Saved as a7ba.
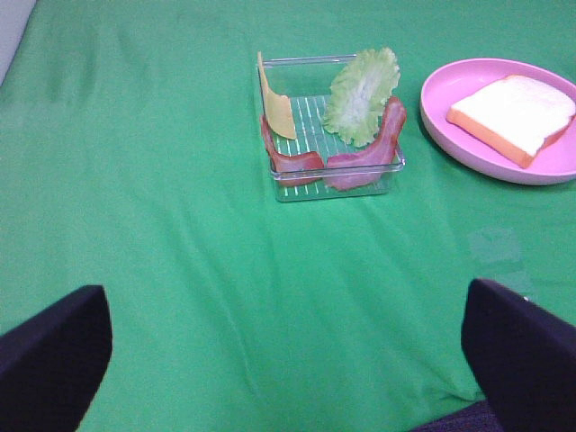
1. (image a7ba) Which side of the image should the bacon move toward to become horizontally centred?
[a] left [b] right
[a] left
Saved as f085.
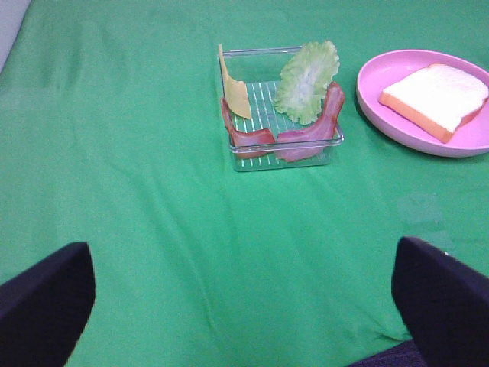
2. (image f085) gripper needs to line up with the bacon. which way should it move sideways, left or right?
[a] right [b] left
[a] right
